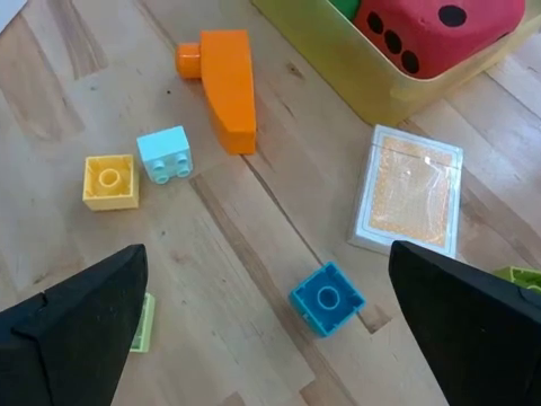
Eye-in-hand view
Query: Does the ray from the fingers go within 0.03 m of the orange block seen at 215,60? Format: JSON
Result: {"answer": false}
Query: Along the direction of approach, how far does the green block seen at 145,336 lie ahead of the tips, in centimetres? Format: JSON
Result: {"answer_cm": 7.4}
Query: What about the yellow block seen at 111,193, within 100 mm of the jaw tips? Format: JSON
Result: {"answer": false}
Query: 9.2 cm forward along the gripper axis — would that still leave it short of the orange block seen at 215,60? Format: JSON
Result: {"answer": true}
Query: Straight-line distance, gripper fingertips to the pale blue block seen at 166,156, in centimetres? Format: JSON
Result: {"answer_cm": 15.1}
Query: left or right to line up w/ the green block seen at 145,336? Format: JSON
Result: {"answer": "left"}
